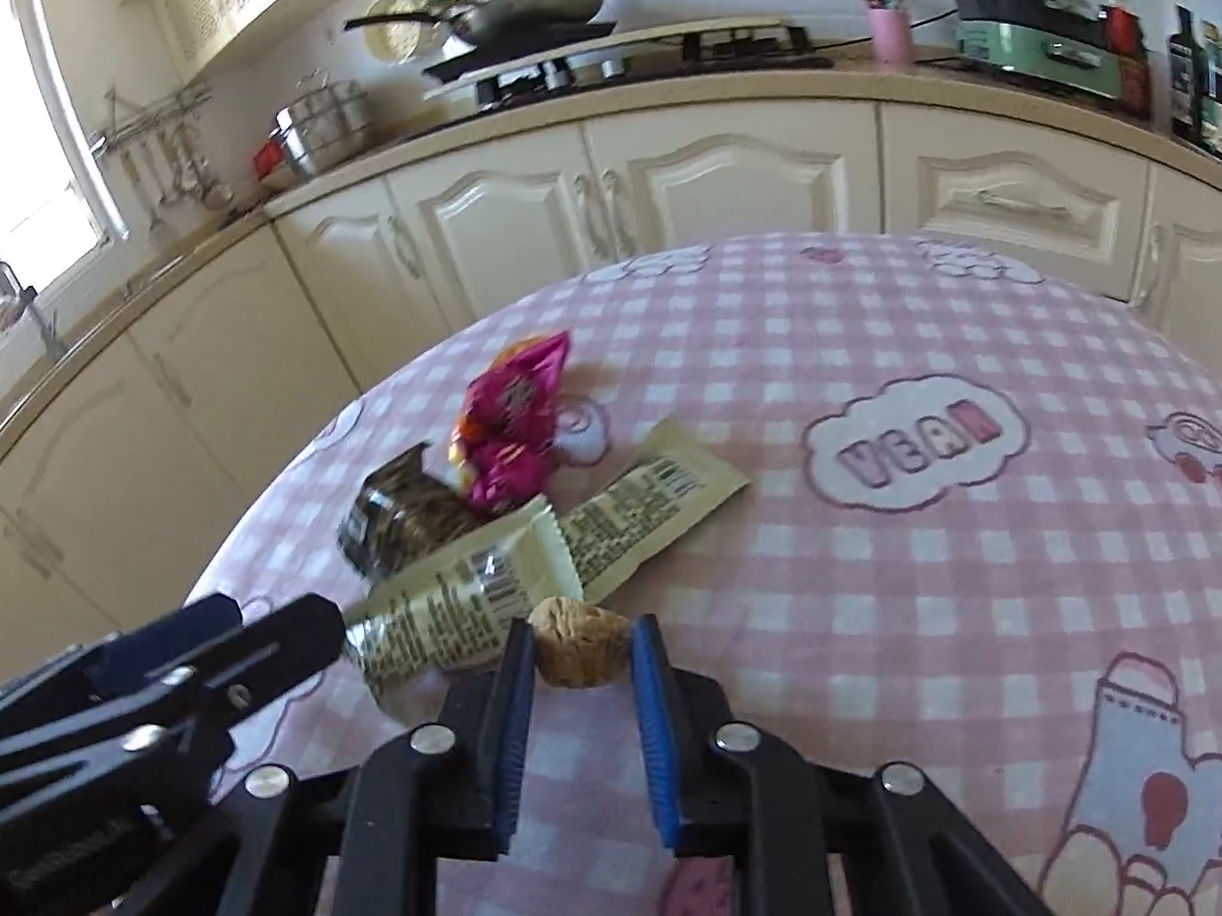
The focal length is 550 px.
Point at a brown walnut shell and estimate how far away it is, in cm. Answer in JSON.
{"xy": [578, 653], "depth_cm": 12.3}
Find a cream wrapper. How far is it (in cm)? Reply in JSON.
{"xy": [465, 613], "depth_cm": 14.2}
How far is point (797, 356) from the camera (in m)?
0.21
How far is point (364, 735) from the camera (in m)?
0.14
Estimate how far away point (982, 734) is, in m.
0.10
